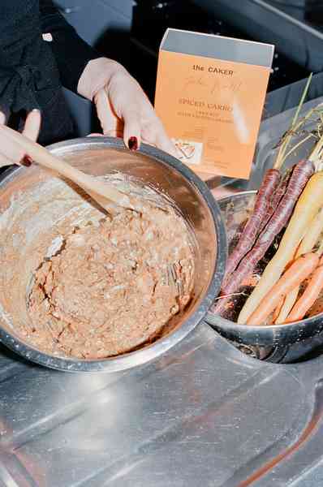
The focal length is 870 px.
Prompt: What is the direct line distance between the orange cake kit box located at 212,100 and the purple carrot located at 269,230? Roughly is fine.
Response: Approx. 176 mm

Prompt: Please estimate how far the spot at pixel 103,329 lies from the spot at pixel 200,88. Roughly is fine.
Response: Approx. 323 mm

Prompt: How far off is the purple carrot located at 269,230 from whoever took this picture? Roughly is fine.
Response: Approx. 1063 mm

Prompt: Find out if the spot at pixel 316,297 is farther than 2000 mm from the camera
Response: No

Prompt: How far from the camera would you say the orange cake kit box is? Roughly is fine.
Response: Approx. 1075 mm

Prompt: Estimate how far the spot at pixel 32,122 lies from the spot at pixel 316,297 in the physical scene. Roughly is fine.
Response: Approx. 396 mm

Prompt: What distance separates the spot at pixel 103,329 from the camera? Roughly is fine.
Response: Approx. 962 mm

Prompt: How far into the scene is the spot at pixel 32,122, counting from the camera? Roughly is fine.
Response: Approx. 1019 mm

